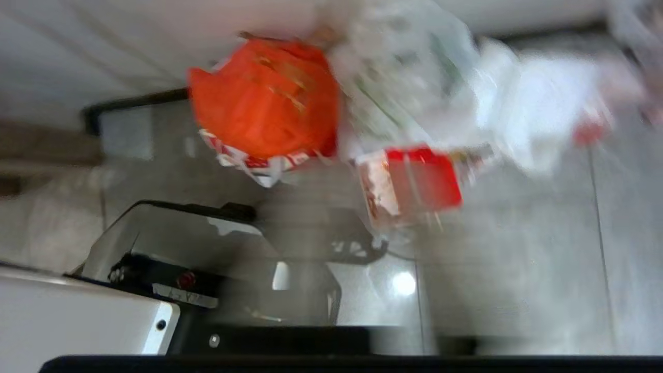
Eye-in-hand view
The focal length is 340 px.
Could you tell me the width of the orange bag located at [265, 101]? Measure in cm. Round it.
Roughly 25 cm.
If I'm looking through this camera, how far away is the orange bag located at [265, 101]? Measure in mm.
Roughly 539 mm.
